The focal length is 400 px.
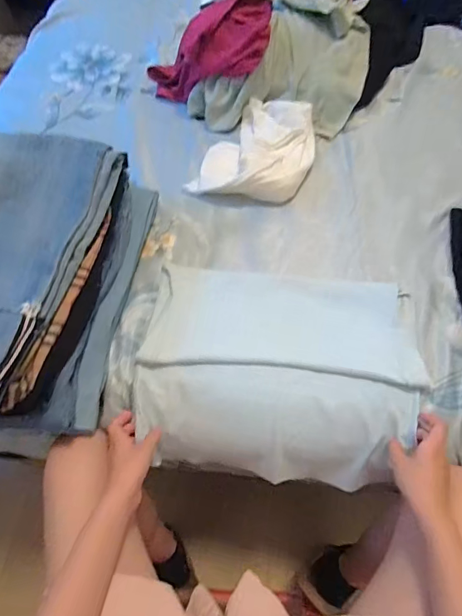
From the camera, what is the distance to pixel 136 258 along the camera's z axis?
0.690m

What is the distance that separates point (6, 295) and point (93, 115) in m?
0.553

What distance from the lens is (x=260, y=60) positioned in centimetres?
82.2

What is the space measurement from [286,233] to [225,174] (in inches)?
6.94

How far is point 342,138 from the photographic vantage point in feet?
2.793

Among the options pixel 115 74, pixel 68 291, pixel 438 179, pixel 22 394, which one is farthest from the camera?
pixel 115 74

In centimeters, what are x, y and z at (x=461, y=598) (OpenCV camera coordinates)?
(21.9, 27.5, 38.2)

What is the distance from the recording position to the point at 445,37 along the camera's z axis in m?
0.997

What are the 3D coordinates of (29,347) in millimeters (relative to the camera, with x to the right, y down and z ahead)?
(-239, 47, 485)

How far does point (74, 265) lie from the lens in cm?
56.5

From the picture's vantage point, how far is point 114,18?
1149mm

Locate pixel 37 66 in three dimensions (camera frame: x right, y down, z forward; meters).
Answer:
(-0.496, -0.620, 1.042)

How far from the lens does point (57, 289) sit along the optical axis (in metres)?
0.542

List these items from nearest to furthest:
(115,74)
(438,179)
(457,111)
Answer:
(438,179), (457,111), (115,74)

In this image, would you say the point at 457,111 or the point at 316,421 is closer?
the point at 316,421

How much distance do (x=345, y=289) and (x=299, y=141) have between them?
352 mm

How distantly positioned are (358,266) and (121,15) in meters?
1.044

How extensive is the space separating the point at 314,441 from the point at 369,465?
84 millimetres

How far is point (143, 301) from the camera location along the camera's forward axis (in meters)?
0.651

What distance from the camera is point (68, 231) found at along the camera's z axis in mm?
581

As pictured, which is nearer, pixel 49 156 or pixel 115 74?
pixel 49 156

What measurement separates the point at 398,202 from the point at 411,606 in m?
0.616

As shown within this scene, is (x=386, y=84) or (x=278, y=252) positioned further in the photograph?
(x=386, y=84)
